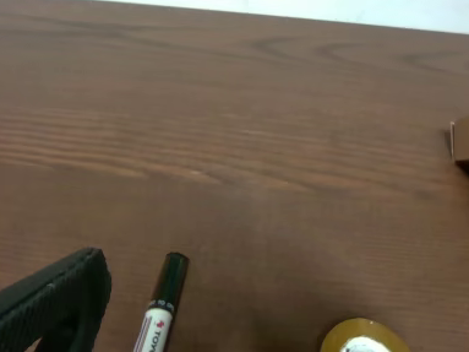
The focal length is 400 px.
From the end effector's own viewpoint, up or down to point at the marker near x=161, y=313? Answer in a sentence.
The gripper should go down.
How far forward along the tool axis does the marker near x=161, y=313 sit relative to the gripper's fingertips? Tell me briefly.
0.09 m along the approach axis.
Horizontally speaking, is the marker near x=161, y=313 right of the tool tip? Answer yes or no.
no
